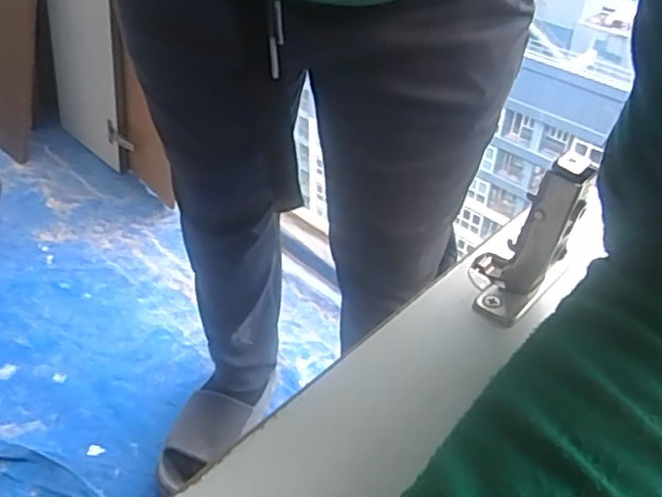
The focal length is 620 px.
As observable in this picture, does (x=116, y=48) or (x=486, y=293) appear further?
(x=116, y=48)

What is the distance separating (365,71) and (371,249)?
185 mm

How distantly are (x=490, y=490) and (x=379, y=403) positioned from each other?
94 millimetres

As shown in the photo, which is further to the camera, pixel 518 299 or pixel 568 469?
pixel 518 299

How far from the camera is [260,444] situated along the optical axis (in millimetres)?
234

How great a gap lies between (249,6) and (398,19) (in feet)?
0.386

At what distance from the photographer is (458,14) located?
482 mm

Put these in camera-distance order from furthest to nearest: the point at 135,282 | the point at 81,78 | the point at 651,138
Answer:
the point at 81,78
the point at 135,282
the point at 651,138

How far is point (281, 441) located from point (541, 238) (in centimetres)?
13.9

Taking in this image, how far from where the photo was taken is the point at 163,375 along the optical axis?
41.87 inches

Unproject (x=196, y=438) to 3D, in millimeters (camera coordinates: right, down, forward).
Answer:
(-195, 274, 900)

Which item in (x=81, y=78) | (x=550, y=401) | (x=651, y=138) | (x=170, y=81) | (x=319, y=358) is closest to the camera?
(x=550, y=401)

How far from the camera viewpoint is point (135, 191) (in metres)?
1.443

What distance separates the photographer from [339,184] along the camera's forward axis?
613mm

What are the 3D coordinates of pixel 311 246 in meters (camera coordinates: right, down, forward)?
(-0.040, -0.005, 1.259)

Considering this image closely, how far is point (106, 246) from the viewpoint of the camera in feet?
4.305

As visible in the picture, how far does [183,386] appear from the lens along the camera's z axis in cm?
104.2

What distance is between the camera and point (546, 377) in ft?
0.601

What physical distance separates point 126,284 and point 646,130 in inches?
44.92

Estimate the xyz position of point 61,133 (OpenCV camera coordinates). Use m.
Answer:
(-0.681, -0.292, 1.577)

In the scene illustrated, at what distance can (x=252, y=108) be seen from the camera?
55.3 cm

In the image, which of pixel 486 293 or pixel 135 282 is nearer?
pixel 486 293

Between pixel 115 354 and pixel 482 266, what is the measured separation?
939 mm
